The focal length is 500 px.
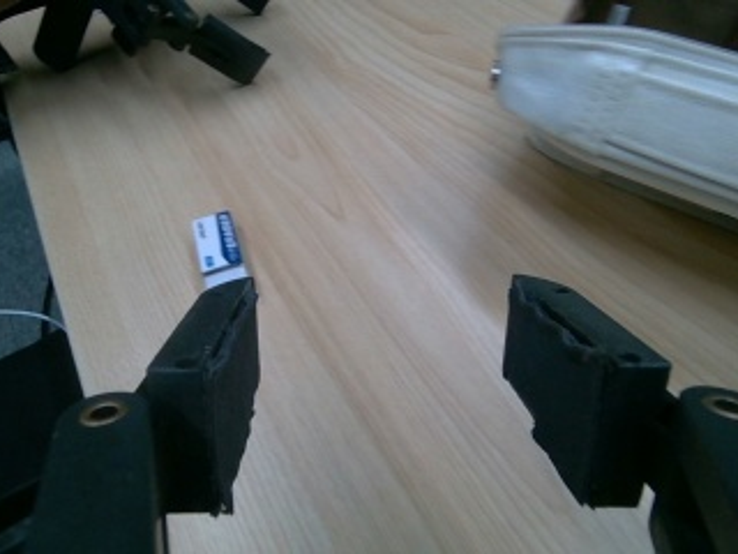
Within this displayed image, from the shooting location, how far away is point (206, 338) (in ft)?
0.249

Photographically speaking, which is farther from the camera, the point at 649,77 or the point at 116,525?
the point at 649,77

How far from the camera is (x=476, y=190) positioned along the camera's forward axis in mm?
235

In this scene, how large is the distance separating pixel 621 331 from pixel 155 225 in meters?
0.208

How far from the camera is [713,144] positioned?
0.144 meters

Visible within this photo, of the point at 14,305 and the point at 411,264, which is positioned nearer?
the point at 411,264

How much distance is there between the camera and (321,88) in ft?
0.945

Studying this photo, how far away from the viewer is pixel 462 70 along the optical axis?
291 mm

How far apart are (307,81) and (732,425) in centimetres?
27.7

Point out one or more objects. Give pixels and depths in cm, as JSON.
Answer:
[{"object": "case", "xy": [683, 105], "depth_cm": 14.5}, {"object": "card", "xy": [220, 245], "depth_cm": 20.6}]

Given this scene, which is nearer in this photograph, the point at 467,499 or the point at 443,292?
the point at 467,499

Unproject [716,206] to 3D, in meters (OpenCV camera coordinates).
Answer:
(0.103, -0.021, 0.154)

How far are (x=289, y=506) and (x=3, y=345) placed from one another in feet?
3.387

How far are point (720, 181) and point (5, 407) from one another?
345mm

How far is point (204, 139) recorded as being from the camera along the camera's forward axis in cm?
26.5

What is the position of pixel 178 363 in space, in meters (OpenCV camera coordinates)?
(-0.027, 0.012, 0.069)

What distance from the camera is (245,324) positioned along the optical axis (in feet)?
0.289

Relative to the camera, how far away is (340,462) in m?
0.165
